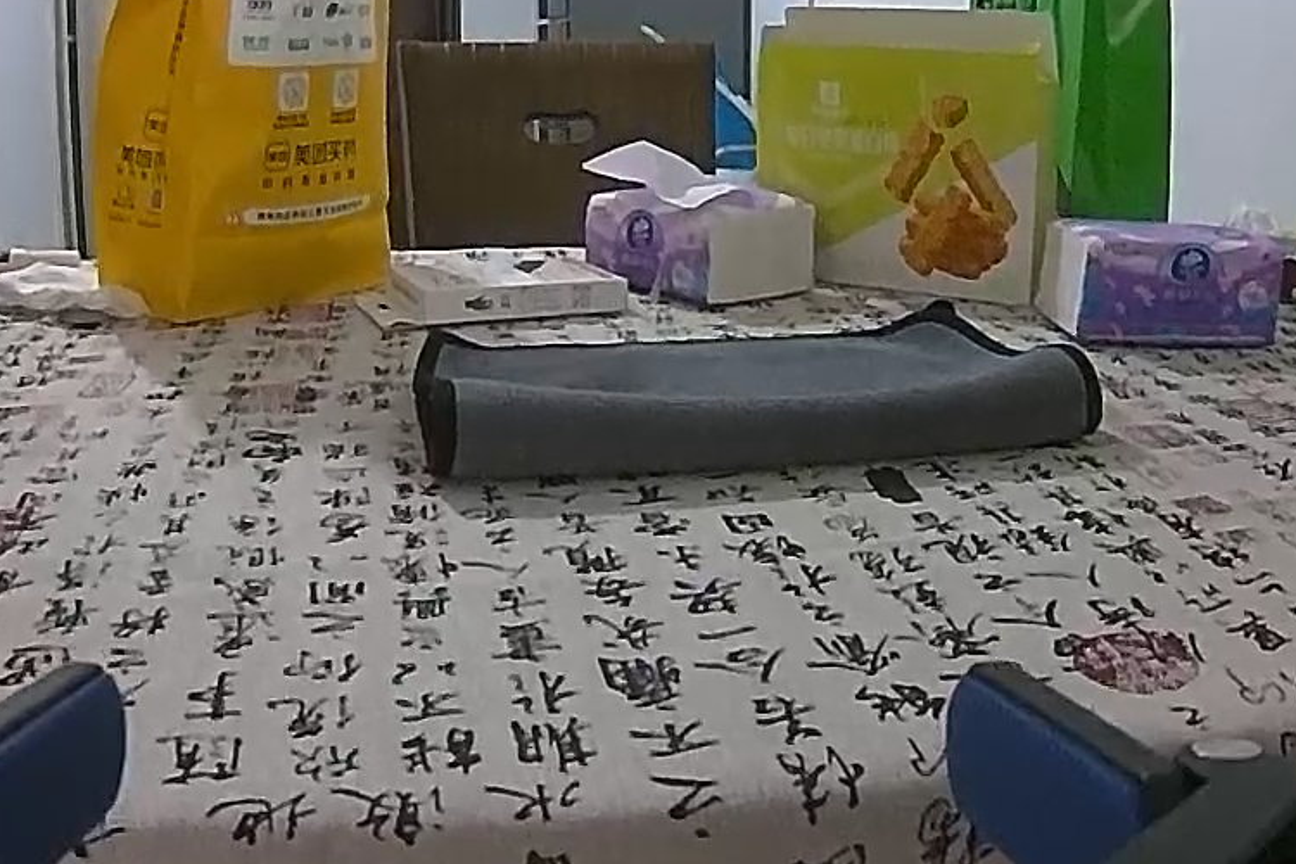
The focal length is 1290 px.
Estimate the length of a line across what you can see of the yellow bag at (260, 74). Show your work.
Actual span ≈ 19.2 cm
Endpoints: (97, 73), (389, 75)
Span in the image = √((389 − 97)² + (75 − 73)²) = 292 px
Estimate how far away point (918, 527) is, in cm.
44.5
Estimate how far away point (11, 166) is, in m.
3.184
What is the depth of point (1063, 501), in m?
0.464
